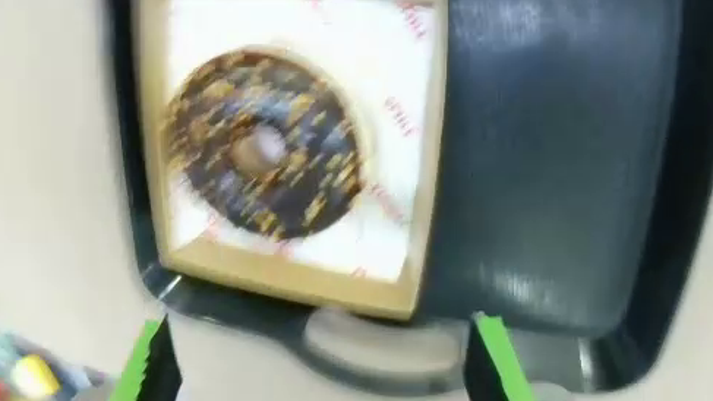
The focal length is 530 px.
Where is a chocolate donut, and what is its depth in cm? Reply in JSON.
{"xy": [261, 136], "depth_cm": 23.2}
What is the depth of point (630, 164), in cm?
21.2
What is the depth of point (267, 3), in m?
0.214
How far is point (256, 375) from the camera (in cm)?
33.8
